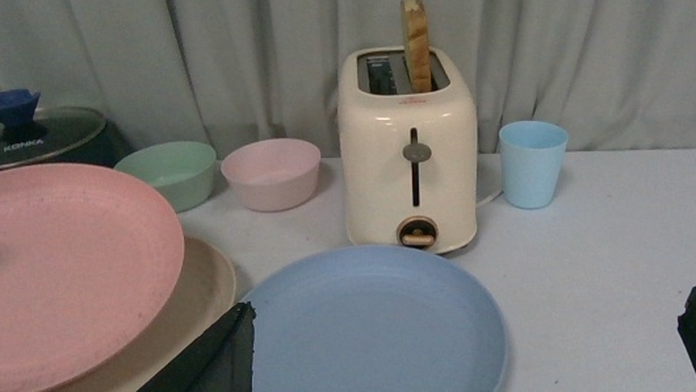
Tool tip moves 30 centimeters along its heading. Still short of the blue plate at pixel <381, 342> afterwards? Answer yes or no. no
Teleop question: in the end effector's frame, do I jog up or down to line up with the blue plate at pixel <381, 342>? It's down in the gripper's frame.
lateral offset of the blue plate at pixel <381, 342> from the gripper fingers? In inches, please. 1.1 inches left, more or less.
